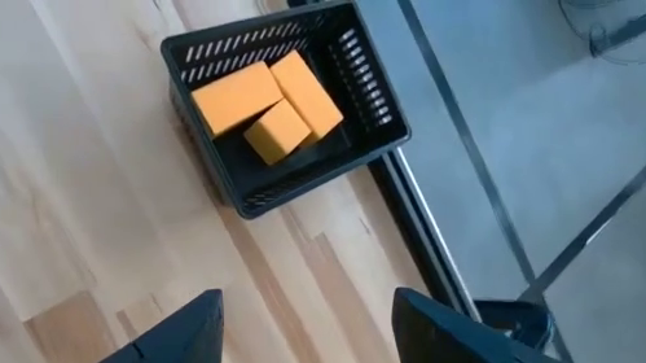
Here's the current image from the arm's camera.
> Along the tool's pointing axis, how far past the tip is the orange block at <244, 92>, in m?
0.199 meters
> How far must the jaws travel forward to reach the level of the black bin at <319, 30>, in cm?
25.9 centimeters
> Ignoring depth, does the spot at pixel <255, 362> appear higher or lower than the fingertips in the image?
lower
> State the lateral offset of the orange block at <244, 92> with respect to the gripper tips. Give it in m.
0.031 meters to the left
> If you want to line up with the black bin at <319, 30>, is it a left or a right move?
right
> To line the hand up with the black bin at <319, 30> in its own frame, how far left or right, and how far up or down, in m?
0.023 meters to the right / 0.090 meters up
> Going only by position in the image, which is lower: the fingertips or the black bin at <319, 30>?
the fingertips
